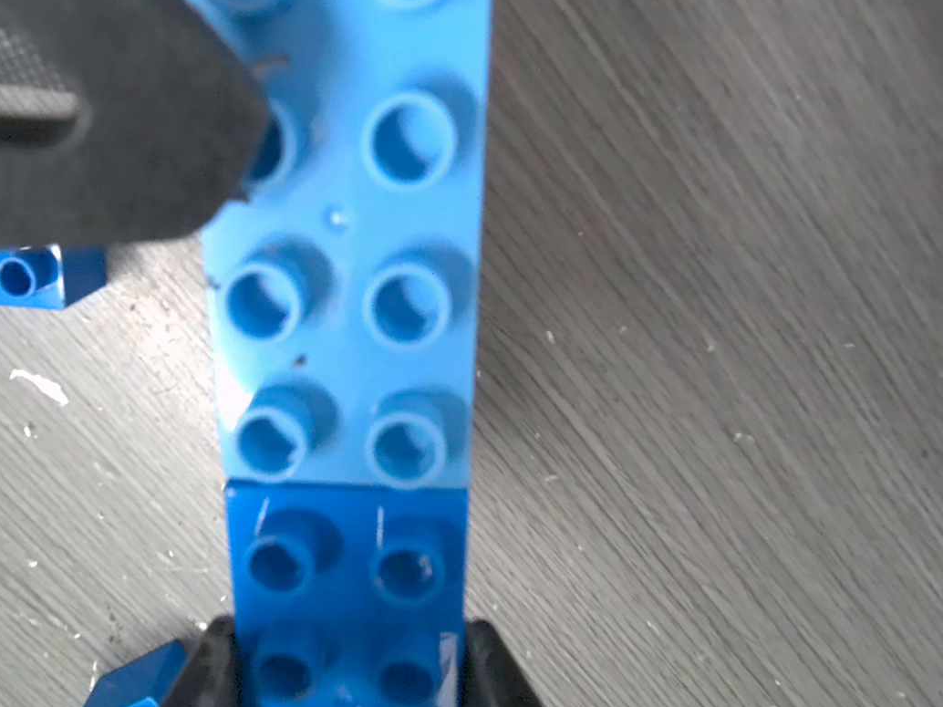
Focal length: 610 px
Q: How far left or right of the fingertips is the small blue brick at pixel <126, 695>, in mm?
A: 71 millimeters left
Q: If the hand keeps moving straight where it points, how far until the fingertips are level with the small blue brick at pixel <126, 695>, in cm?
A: Around 4.2 centimeters
